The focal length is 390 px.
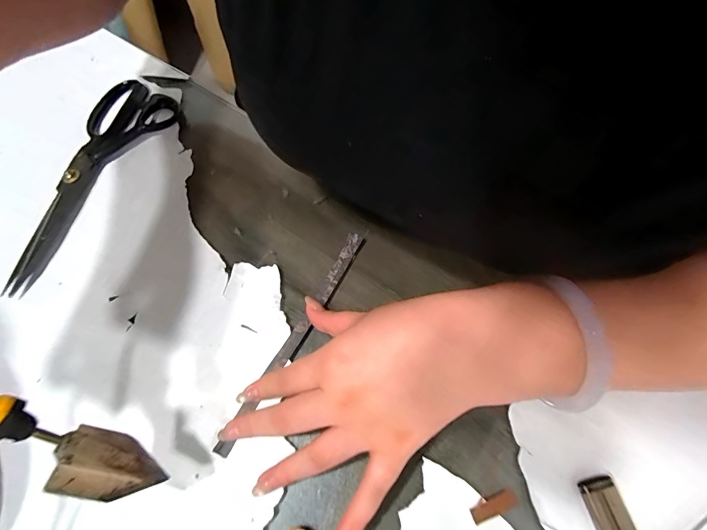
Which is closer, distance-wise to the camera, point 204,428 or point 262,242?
point 204,428

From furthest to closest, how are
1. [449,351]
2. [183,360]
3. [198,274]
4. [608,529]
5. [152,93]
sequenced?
[152,93]
[198,274]
[183,360]
[608,529]
[449,351]

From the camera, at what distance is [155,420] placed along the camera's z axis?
0.278 metres

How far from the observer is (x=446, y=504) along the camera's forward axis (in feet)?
0.820

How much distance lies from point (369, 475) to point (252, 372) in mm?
116

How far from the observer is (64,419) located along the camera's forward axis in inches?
11.05

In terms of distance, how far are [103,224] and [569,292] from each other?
0.380 meters

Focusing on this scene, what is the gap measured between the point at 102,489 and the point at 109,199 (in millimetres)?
261

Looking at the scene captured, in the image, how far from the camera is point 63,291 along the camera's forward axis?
32.3cm

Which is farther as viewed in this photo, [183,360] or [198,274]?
[198,274]

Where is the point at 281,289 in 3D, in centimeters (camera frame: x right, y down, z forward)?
(-6.0, 2.0, 32.4)

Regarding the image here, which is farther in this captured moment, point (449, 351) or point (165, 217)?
point (165, 217)

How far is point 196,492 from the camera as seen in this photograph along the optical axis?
25.7 cm

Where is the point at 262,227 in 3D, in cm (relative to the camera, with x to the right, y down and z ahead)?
(-8.2, -3.4, 35.1)

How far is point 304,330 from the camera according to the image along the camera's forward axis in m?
0.305

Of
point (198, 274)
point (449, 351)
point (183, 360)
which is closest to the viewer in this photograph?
point (449, 351)

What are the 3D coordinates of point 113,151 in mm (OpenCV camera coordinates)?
(-236, -111, 382)

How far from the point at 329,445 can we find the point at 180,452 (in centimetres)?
11.4

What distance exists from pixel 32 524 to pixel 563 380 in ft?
1.143

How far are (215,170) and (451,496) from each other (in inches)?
13.39

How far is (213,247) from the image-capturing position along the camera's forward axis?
33.8 centimetres

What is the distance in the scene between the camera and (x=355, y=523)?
0.221m

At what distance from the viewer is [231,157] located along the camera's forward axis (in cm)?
38.8
